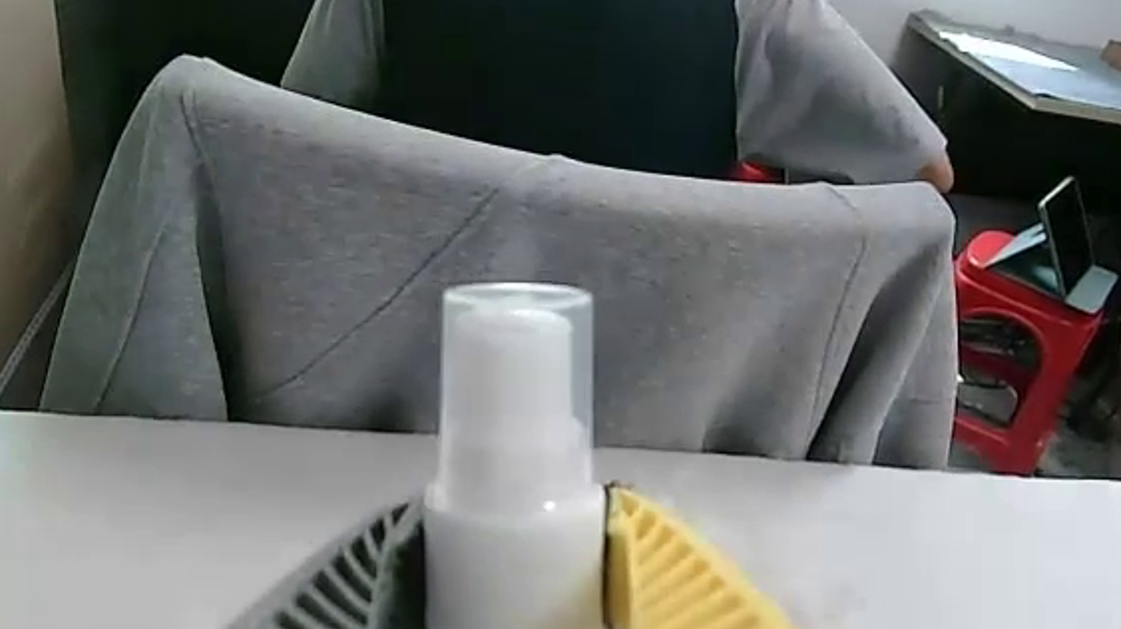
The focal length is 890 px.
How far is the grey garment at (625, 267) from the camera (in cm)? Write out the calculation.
True size ≈ 49.7 cm
Edge pixels: (89, 233), (951, 288)
Apparent size = √((951 - 89)² + (288 - 233)²) = 864 px
Distance = focal length × true size / apparent size = 890 × 49.7 / 864 = 51.2 cm
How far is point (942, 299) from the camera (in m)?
0.558
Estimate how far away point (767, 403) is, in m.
0.577
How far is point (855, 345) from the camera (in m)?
0.572
